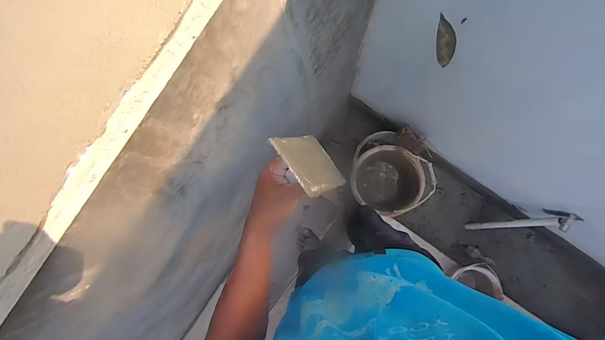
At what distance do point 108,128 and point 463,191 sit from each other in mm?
1778

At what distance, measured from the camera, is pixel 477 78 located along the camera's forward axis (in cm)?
124.9

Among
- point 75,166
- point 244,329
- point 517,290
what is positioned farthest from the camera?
point 517,290

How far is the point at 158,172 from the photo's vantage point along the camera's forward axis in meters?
0.397

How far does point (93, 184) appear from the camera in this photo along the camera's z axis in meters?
0.266

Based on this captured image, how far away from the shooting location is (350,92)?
61.35 inches

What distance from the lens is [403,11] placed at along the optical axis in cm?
125.4

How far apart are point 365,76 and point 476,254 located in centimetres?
112.2

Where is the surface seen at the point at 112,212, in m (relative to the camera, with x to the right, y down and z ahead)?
(-0.222, 0.049, 0.357)

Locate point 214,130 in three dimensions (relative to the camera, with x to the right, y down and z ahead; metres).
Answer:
(-0.135, -0.060, 0.467)

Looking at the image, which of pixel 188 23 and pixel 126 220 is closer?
pixel 188 23

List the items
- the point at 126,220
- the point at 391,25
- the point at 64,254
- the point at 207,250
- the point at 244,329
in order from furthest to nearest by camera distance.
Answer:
the point at 391,25
the point at 207,250
the point at 244,329
the point at 126,220
the point at 64,254

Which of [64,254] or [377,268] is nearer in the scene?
[64,254]

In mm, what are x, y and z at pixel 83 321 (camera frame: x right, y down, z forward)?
(-331, 229, 462)

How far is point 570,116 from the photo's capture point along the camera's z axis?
3.407 ft

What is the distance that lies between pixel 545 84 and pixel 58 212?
137.4cm

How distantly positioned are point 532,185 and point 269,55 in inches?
52.43

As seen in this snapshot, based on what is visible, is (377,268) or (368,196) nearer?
(377,268)

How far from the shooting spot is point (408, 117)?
1536 mm

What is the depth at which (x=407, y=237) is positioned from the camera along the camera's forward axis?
72.5cm

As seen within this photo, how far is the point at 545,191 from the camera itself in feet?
4.111

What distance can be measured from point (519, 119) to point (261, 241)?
122.5 centimetres

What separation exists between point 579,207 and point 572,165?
0.552 ft
